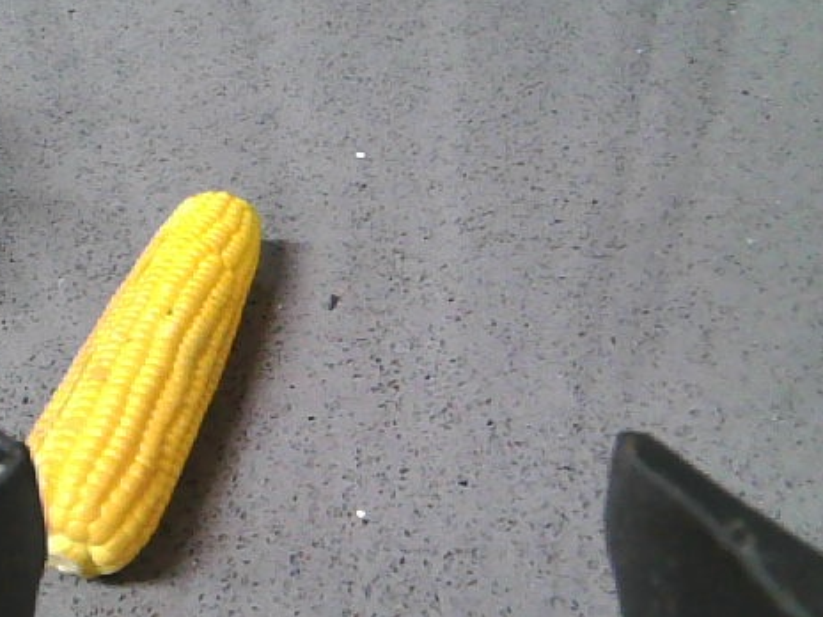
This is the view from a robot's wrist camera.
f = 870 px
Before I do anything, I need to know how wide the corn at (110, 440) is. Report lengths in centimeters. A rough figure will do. approximately 5 cm
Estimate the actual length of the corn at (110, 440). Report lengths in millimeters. approximately 152 mm
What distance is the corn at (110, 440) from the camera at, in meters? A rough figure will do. approximately 0.27 m
